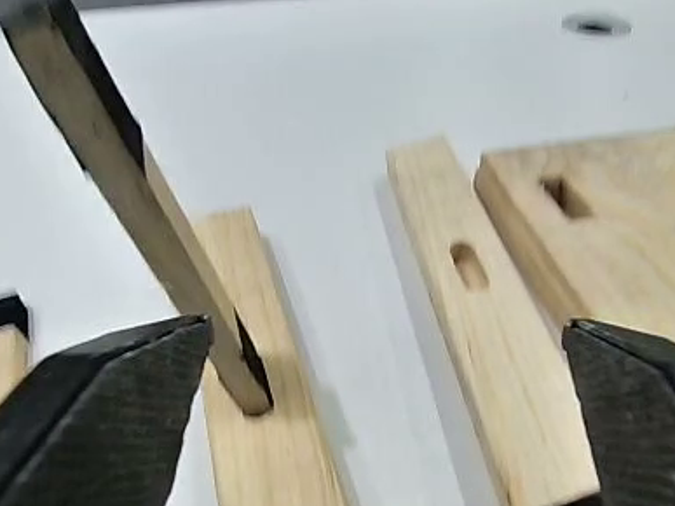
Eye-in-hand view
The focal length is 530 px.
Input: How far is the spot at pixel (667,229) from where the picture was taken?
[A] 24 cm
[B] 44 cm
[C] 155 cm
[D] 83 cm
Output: [A]
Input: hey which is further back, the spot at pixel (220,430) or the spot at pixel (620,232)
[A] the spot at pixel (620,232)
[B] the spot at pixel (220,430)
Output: [A]
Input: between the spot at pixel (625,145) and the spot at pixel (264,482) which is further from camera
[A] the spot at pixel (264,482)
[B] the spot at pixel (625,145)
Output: [B]
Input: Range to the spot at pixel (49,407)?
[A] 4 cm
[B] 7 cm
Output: [B]
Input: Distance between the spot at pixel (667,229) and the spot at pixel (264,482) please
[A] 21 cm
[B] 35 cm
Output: [A]
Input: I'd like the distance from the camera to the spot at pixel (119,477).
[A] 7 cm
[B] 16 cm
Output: [A]
